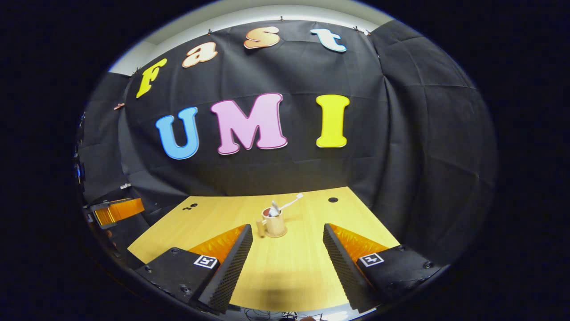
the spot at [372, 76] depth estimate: 0.57 m.
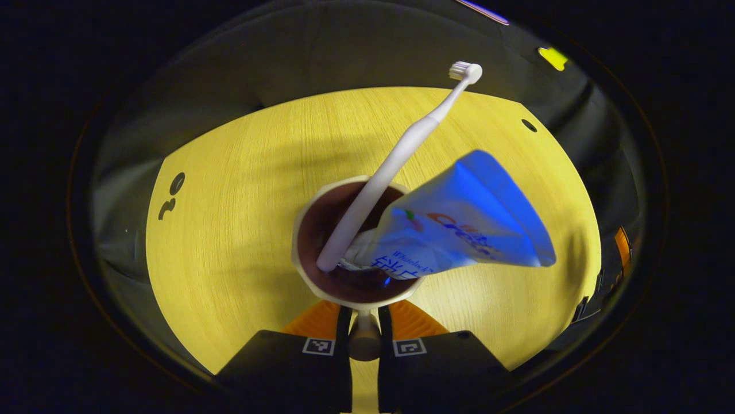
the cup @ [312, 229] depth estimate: 0.10 m.
